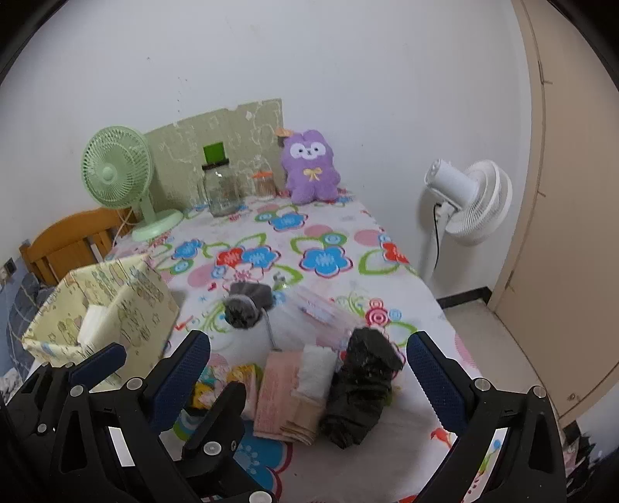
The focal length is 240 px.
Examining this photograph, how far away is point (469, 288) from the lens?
1.087 meters

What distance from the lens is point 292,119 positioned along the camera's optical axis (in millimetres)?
585

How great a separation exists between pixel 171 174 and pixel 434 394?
0.798 meters

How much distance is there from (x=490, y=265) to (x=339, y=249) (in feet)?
3.628

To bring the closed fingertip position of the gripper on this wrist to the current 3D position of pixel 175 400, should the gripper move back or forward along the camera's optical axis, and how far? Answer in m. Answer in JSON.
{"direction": "back", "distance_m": 0.057}

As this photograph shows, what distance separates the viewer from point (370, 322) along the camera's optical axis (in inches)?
10.19

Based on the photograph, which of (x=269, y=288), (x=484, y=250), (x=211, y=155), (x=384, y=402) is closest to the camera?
(x=384, y=402)

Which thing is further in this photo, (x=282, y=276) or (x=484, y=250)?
(x=484, y=250)

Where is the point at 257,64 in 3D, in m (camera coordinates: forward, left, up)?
(0.476, 0.137, 0.556)

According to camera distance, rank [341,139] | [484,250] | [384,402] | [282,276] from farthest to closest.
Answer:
[484,250] → [341,139] → [282,276] → [384,402]

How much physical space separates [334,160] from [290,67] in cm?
31.9

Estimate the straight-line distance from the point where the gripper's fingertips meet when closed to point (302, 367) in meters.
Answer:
0.085

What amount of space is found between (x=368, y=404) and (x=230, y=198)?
0.545m

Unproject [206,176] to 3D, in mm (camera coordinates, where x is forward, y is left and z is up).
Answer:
(520, 247, 217)

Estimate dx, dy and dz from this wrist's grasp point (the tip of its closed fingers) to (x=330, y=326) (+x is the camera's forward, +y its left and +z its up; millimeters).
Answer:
(115, -23, -28)

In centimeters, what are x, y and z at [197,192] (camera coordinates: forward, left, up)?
(67.0, 34.6, 22.8)

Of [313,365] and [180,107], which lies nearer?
[313,365]

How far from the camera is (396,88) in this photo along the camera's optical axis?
0.542 metres

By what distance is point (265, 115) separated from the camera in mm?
571

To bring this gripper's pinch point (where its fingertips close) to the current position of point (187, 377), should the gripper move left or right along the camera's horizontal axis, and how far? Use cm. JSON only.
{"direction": "left", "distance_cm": 5.2}

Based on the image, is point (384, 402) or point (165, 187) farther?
point (165, 187)

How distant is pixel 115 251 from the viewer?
510mm

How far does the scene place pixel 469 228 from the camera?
544 millimetres

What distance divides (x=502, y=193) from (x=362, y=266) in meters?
0.494

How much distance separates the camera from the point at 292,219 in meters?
0.507

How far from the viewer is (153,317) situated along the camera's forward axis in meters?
0.231

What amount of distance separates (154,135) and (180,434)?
0.759 meters
